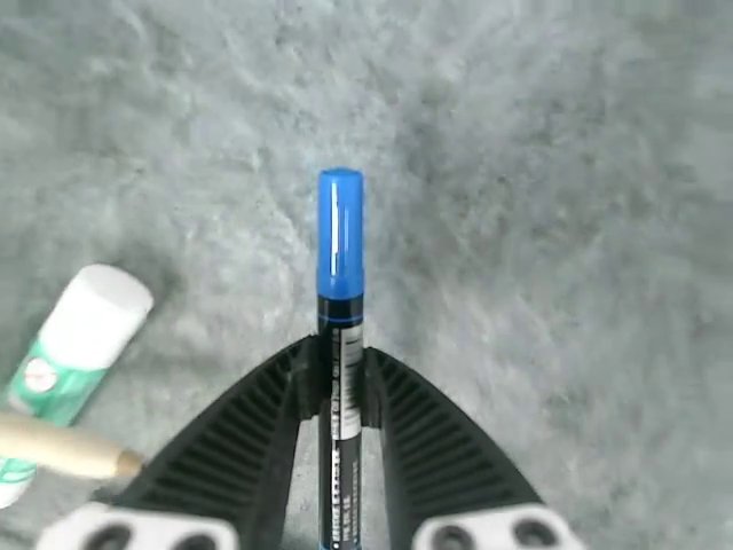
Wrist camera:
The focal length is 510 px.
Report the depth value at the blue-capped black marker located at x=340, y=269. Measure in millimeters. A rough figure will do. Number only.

115

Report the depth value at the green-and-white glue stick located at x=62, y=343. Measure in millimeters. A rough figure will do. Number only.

139

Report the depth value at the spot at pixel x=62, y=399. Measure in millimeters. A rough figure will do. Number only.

143

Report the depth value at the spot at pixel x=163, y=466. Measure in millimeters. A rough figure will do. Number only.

86

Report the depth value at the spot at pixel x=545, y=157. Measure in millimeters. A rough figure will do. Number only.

141

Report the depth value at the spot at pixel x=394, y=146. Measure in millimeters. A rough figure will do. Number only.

140

